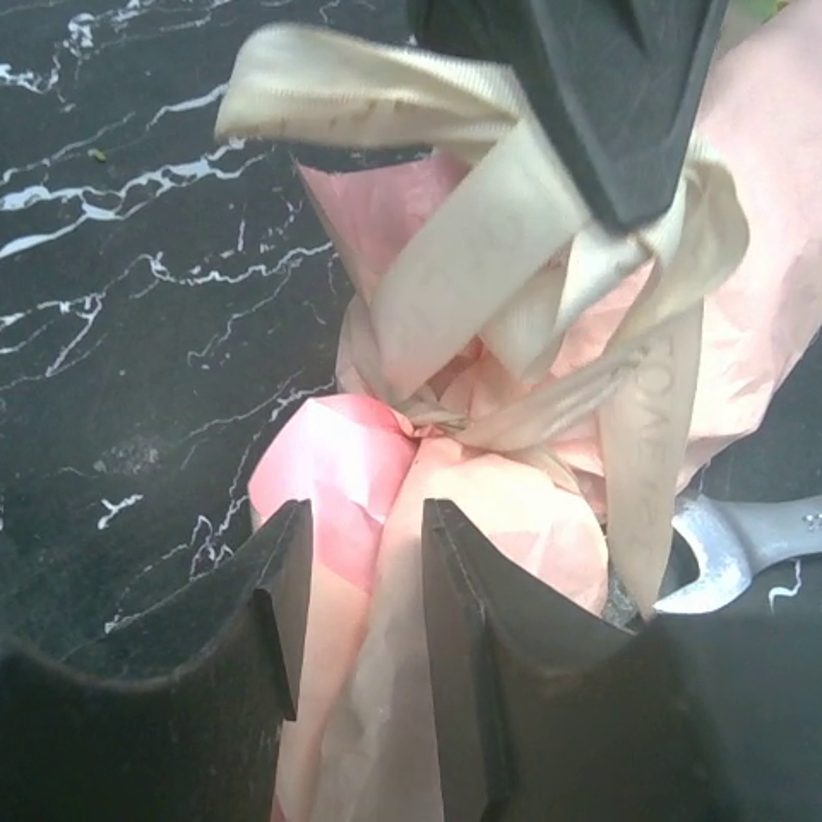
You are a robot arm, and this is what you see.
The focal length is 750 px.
how far forward must the claw go to be level with the spanner @ column 744, row 538
Answer:
3.6 cm.
how far forward must the claw go to be level with the beige ribbon @ column 329, row 89
Answer:
6.2 cm.
Does the hand's line of travel pass the beige ribbon @ column 329, row 89 at a distance of 4 cm or less? (Y/N)
Answer:
N.
Operator check: the spanner @ column 744, row 538 left or right of TCP?
Answer:
Right.
